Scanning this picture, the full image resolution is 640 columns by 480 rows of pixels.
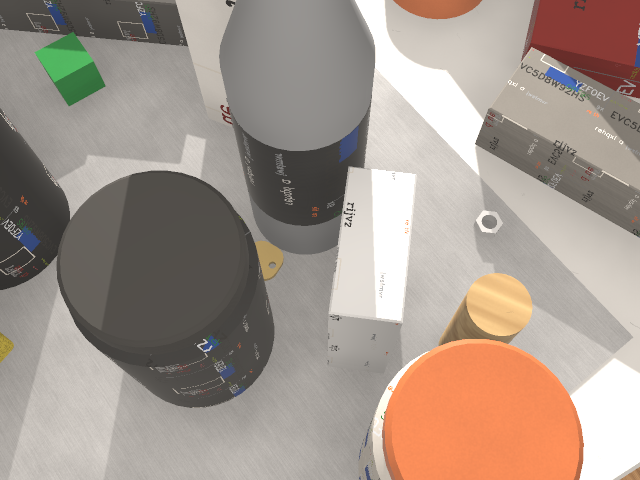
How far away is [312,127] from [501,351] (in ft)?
0.35

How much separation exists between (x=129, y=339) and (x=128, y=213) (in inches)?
1.90

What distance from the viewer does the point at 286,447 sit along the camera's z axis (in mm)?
353

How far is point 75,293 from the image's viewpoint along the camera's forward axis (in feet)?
0.84

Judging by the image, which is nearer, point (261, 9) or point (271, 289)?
point (261, 9)

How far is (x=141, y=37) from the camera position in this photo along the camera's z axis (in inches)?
17.31

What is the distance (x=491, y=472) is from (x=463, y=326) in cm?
9.8

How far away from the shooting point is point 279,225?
0.36 m

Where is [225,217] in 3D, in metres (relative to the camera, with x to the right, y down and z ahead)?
(-0.035, -0.008, 0.267)

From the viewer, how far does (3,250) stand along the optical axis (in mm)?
345

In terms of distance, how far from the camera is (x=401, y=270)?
285mm

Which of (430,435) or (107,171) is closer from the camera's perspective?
(430,435)

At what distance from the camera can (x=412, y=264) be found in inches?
15.31

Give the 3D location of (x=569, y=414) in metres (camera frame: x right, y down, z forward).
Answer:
(0.078, 0.054, 0.224)

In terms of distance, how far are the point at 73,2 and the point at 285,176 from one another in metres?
0.20

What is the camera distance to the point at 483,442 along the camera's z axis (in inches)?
8.71

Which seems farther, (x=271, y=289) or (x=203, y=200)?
(x=271, y=289)
